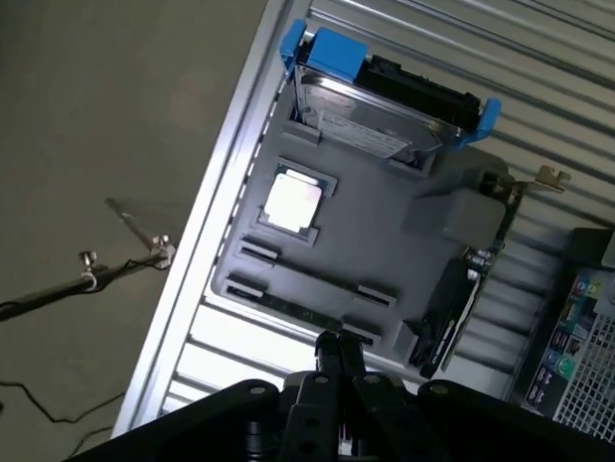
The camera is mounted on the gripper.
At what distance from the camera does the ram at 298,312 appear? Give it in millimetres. It's roughly 345 millimetres from the lens.
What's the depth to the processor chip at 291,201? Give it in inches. I'd estimate 13.3 inches.
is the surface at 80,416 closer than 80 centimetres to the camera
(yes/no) no
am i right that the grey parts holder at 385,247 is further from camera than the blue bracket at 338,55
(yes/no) yes
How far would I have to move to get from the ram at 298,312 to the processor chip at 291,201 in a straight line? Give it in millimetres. Around 98 millimetres.
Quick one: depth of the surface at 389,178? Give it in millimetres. Maybe 351 millimetres.
